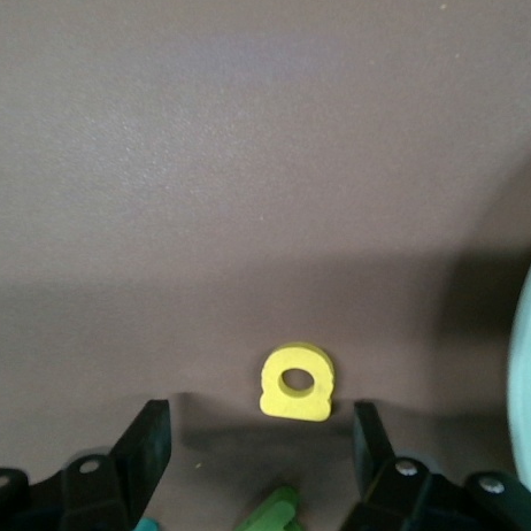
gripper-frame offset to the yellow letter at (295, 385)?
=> 1.2 centimetres to the right; 1.7 centimetres up; 0.6 centimetres back
